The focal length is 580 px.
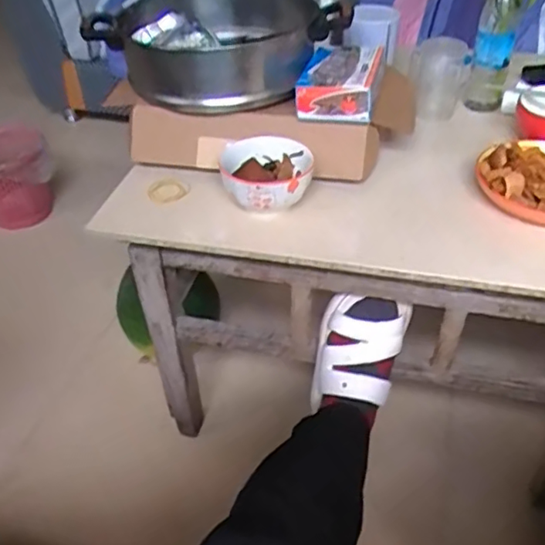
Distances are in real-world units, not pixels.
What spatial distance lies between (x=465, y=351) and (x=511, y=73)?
1.866ft

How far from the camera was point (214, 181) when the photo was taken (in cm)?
91.5

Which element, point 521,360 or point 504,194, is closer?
point 504,194

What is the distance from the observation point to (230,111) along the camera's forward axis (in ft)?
2.98

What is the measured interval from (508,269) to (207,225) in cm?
48.8

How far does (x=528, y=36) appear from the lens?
5.678 feet

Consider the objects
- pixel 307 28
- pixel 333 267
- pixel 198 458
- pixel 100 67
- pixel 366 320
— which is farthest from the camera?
pixel 100 67

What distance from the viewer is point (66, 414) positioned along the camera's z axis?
1.35 m

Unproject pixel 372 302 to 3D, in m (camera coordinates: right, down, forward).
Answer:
(0.144, 0.044, 0.836)

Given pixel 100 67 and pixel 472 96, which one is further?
pixel 100 67

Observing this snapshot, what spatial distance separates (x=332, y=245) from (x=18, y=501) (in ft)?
2.58

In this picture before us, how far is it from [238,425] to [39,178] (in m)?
0.96

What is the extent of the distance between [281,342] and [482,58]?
0.62 metres

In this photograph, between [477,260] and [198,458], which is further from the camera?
[198,458]

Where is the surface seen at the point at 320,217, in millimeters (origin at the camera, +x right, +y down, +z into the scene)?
(70, -80, 841)

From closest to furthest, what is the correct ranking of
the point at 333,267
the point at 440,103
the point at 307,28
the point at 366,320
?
the point at 333,267 → the point at 366,320 → the point at 307,28 → the point at 440,103

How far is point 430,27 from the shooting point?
1785 millimetres

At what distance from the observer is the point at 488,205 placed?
0.81 m

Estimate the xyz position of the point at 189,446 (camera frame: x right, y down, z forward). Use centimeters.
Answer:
(-18.1, 38.1, 126.9)

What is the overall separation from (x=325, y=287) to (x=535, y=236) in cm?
29.2

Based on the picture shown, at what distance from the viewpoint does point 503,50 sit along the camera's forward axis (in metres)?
1.03

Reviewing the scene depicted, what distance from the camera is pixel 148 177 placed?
924 mm

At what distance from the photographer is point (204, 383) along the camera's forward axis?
1.26 meters
